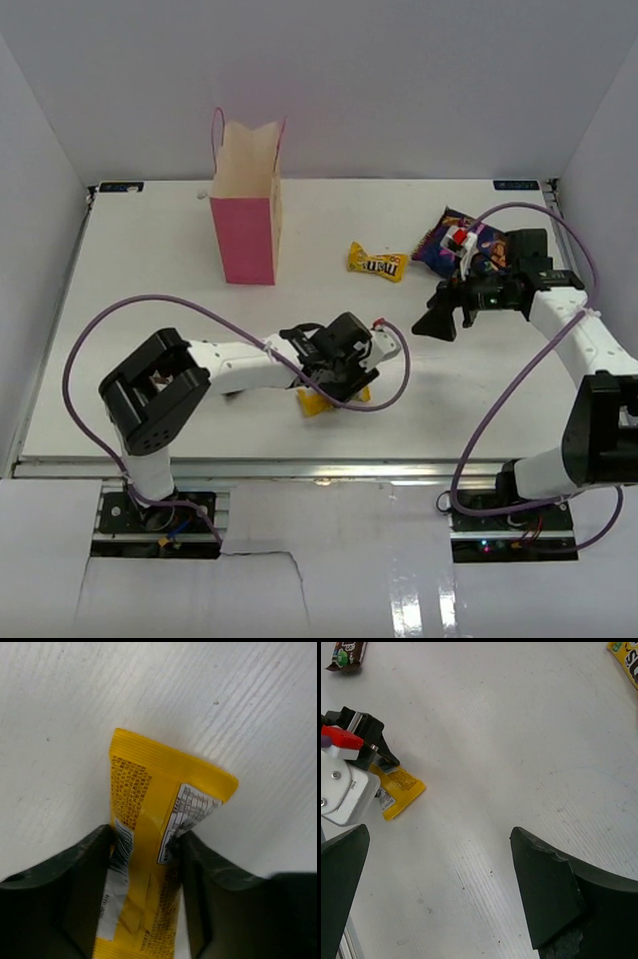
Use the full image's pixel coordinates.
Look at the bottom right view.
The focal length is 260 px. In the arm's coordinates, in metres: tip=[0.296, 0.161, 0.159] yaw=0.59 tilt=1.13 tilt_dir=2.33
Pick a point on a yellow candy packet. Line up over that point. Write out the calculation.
Yellow candy packet: at (402, 789)
Where the gripper would land: (488, 846)
Offset right in the picture ≈ -0.100 m
Offset up in the picture ≈ 0.068 m
Picture right, in the arm's axes = (cos(yaw), sin(yaw)) = (cos(0.59), sin(0.59)) = (0.831, 0.556)
Picture up, in the arm's axes = (-sin(yaw), cos(yaw)) = (-0.556, 0.831)
Move = offset right × picture right + offset up × picture up = -0.100 × (0.831, 0.556) + 0.068 × (-0.556, 0.831) = (-0.121, 0.001) m
New position = tip + move = (0.296, 0.161) + (-0.121, 0.001) = (0.175, 0.162) m
Length of the move = √((-0.121)² + 0.001²) = 0.121 m
Lined up to begin with (within 0.02 m)? 0.121 ≥ 0.02, so no
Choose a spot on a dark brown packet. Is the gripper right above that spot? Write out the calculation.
Dark brown packet: at (348, 655)
Where the gripper would land: (488, 846)
Offset right in the picture ≈ -0.200 m
Offset up in the picture ≈ 0.284 m
Picture right, in the arm's axes = (cos(yaw), sin(yaw)) = (cos(0.59), sin(0.59)) = (0.831, 0.556)
Picture up, in the arm's axes = (-sin(yaw), cos(yaw)) = (-0.556, 0.831)
Move = offset right × picture right + offset up × picture up = -0.200 × (0.831, 0.556) + 0.284 × (-0.556, 0.831) = (-0.324, 0.125) m
New position = tip + move = (0.296, 0.161) + (-0.324, 0.125) = (-0.028, 0.286) m
Length of the move = √((-0.324)² + 0.125²) = 0.347 m
Lined up (within 0.02 m)? 0.347 ≥ 0.02, so no
